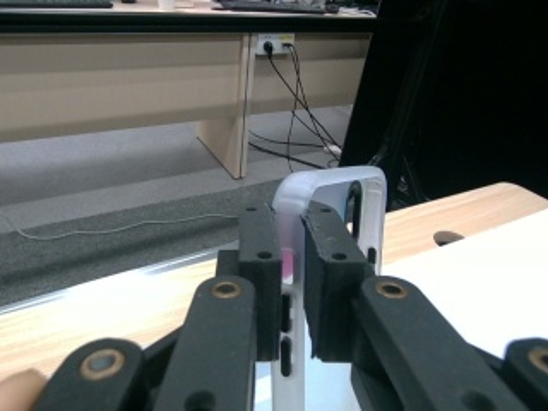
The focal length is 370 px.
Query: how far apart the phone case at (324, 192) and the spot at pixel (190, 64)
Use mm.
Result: 1430
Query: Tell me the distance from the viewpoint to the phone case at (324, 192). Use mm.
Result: 124
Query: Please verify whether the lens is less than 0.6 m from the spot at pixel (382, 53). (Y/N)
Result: N.
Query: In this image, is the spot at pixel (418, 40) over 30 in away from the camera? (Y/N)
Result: Y.
